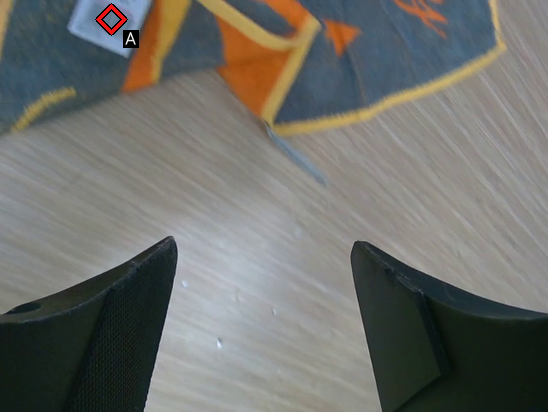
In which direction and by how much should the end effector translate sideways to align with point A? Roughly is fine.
83 millimeters to the left
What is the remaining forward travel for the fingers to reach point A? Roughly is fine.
About 109 millimeters
